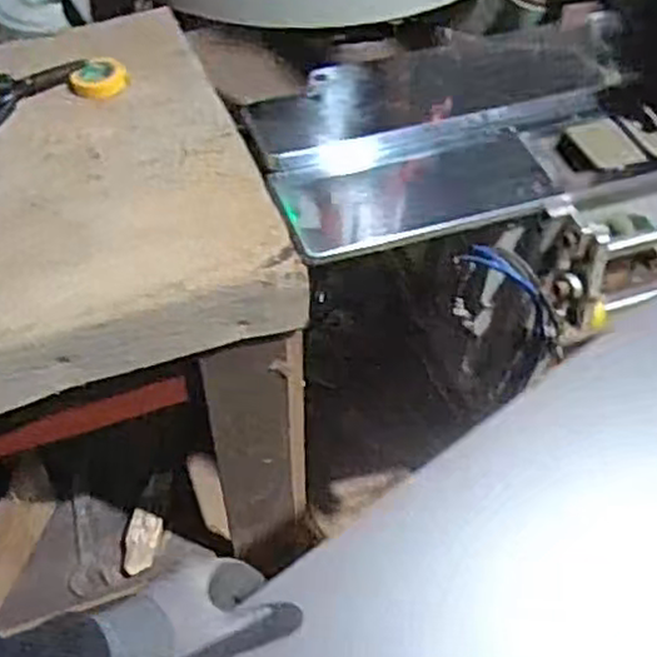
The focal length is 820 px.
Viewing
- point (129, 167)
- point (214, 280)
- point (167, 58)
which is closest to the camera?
point (214, 280)

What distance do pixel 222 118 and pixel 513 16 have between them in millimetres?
498

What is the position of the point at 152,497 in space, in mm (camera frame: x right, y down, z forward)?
(-300, 287, 1365)

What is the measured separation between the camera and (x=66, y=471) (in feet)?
4.146

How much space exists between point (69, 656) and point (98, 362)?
34.2cm

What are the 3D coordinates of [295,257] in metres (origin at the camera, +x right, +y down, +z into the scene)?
(-0.033, -0.070, 0.819)

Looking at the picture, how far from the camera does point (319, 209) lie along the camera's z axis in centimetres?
134.8

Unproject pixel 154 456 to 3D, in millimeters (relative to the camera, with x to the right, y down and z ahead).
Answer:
(-295, 216, 1362)

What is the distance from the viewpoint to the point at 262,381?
94.4cm

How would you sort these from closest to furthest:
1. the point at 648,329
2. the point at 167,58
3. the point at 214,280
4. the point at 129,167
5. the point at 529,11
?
the point at 648,329 < the point at 214,280 < the point at 129,167 < the point at 167,58 < the point at 529,11

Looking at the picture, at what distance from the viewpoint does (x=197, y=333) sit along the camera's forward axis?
81.8 centimetres

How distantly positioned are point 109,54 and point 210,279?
390 mm

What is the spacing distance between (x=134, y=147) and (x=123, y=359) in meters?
0.262

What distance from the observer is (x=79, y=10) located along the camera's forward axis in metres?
1.221

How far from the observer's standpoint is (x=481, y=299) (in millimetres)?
1004

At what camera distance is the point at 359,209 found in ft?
4.444

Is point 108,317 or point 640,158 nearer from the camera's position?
point 108,317

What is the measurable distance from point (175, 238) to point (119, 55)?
33.3cm

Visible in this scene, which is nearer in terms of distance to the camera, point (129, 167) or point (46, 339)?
point (46, 339)

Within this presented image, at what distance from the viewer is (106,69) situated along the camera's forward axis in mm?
976

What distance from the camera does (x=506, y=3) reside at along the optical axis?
1190 millimetres

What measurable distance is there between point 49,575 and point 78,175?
65.3 centimetres
